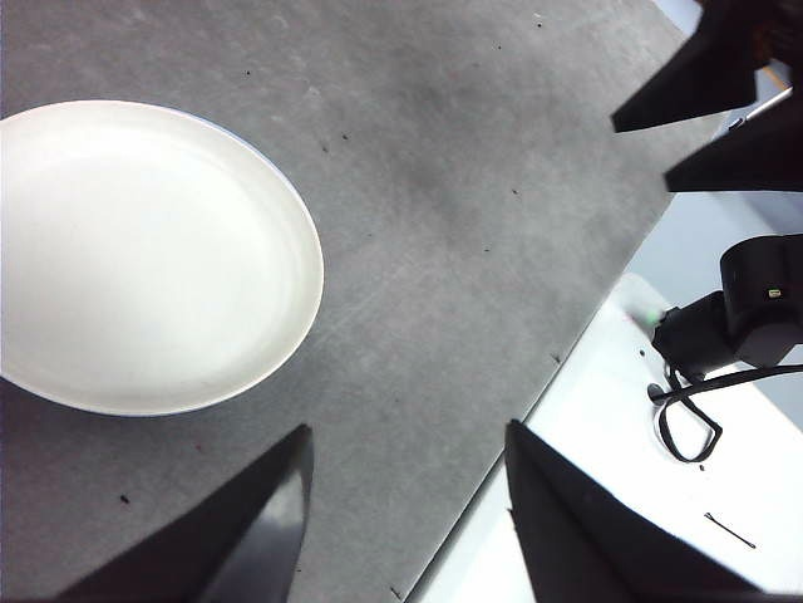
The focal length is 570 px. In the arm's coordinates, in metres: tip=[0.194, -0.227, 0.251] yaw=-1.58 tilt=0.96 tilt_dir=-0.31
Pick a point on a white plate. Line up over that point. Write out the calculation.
White plate: at (139, 258)
Spot straight below the gripper: (246, 562)
Error right in the picture ~ -0.088 m
Error up in the picture ~ 0.158 m
Picture right, in the arm's axes = (cos(yaw), sin(yaw)) = (cos(-1.58), sin(-1.58)) = (-0.009, -1.000)
Picture up, in the arm's axes = (-sin(yaw), cos(yaw)) = (1.000, -0.009)
Move = error right * picture right + error up * picture up = -0.088 * (-0.009, -1.000) + 0.158 * (1.000, -0.009) = (0.159, 0.087) m
New position = tip + move = (0.194, -0.227) + (0.159, 0.087) = (0.353, -0.140) m
Length of the move = sqrt(0.159**2 + 0.087**2) = 0.181 m
Lined up to begin with (within 0.02 m)? 0.181 >= 0.02, so no
